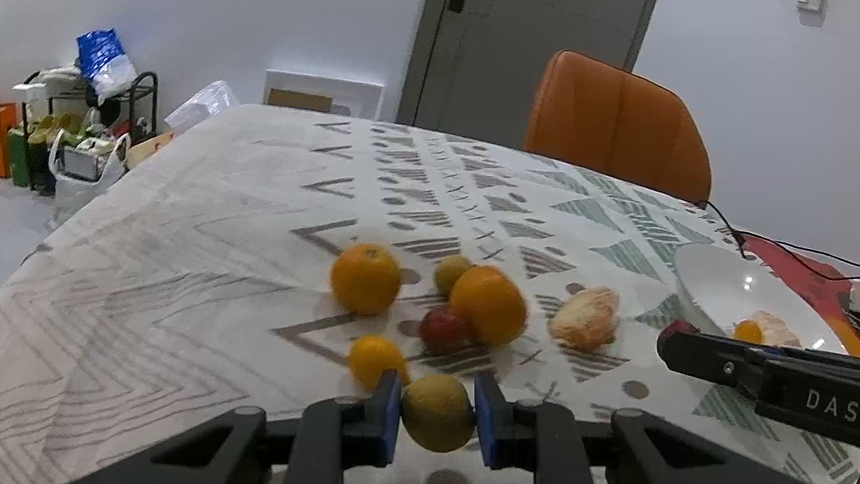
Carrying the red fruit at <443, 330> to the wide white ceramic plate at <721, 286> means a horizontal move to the right in the frame.
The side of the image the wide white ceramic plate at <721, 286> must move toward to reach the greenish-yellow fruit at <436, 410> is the left.
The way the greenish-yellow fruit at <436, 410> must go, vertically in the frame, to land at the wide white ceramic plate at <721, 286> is up.
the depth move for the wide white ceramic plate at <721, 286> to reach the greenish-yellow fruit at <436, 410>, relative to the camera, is closer
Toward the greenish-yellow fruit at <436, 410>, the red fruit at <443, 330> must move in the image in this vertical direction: down.
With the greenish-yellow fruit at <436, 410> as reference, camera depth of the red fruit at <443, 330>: farther.
